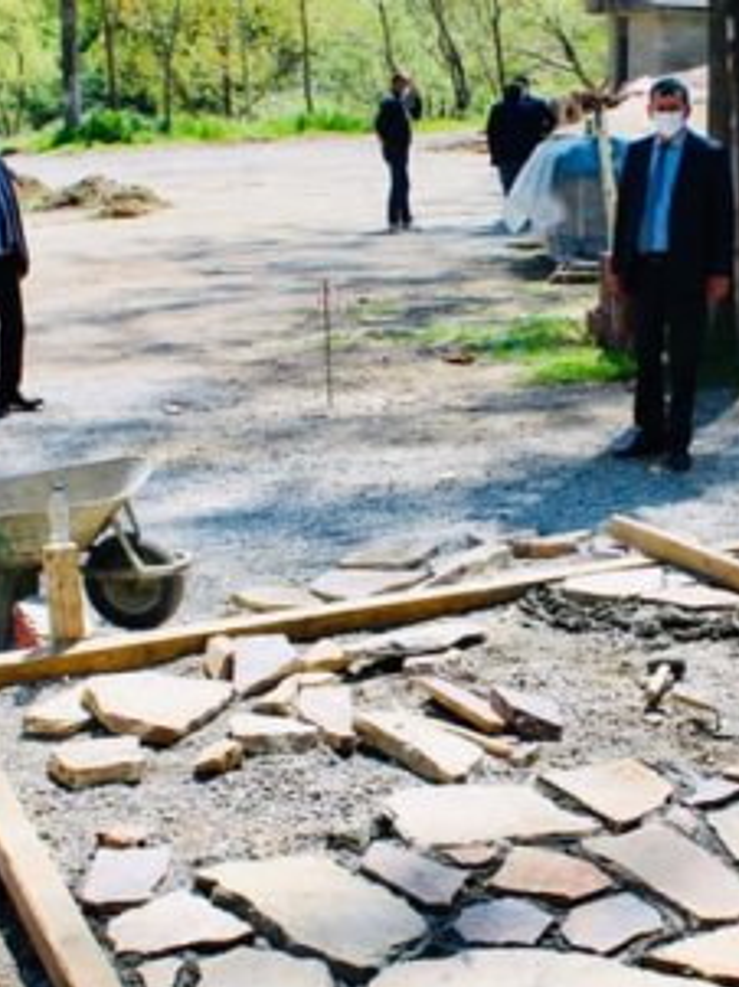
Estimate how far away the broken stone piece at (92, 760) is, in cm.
559.8
